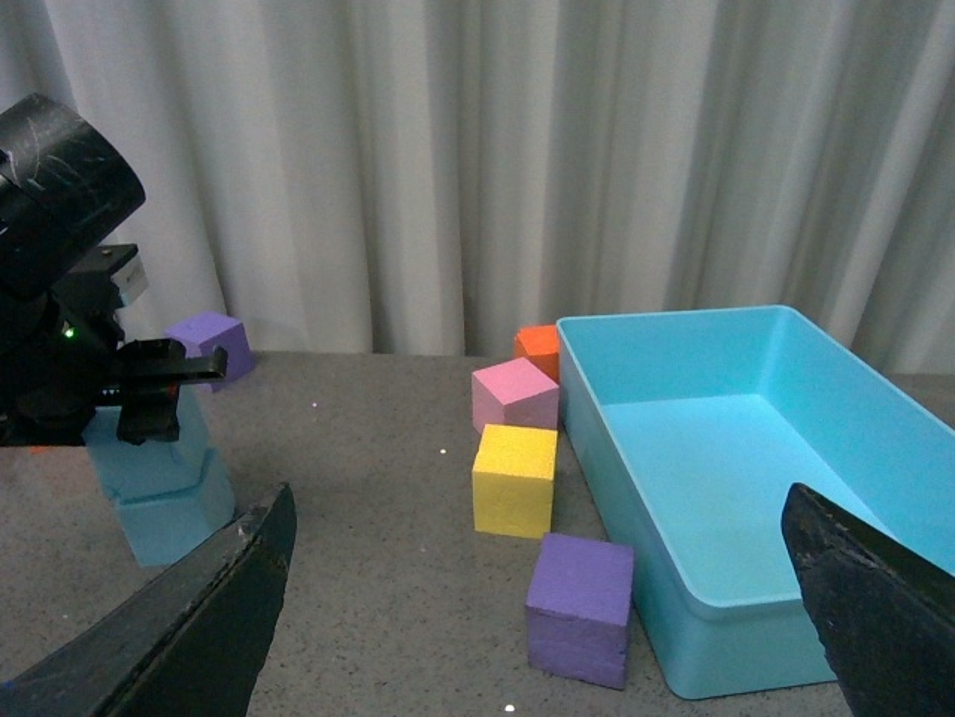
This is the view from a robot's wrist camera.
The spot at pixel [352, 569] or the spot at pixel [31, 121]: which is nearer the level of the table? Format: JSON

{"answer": "spot at pixel [352, 569]"}

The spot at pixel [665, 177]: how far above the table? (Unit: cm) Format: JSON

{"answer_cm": 19.7}

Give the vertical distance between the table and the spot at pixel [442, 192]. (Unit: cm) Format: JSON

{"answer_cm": 18.5}

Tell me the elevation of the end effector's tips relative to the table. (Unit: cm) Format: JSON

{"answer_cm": 27.1}

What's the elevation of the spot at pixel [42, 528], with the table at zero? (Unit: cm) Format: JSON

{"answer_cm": 0.0}

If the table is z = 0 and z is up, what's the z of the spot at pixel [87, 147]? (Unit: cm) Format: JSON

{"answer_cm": 29.7}

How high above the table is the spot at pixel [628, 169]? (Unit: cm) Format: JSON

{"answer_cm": 19.6}

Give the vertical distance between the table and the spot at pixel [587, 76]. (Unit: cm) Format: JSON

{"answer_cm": 28.7}

